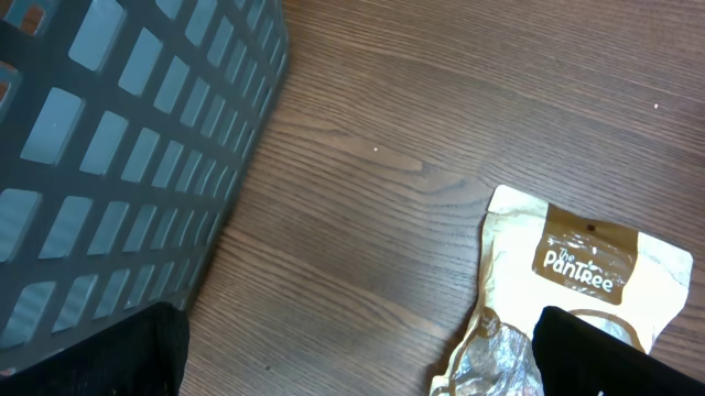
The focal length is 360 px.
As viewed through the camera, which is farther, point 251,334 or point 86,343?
point 251,334

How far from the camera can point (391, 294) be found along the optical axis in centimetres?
30.7

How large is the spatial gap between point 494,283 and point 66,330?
266 mm

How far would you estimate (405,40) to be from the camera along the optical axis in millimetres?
336

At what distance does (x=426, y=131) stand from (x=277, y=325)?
21.8 centimetres

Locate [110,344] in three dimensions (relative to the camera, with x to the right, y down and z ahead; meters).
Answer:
(-0.048, 0.029, 0.071)

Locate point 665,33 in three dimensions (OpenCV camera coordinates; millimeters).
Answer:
(272, -144, 308)

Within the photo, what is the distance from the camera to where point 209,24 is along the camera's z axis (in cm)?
18.7

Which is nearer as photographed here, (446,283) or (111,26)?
(111,26)

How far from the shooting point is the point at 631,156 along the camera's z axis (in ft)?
0.98

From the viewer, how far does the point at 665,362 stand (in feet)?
0.91

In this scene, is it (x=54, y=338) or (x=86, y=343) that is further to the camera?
(x=54, y=338)

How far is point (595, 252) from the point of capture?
10.77 inches

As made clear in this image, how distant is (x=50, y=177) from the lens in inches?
5.01

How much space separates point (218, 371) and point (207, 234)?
0.13m

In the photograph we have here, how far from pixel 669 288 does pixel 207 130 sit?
35.0 centimetres

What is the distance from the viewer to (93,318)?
0.579 ft

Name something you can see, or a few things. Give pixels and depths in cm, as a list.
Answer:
- grey basket (110,165): 15.3 cm
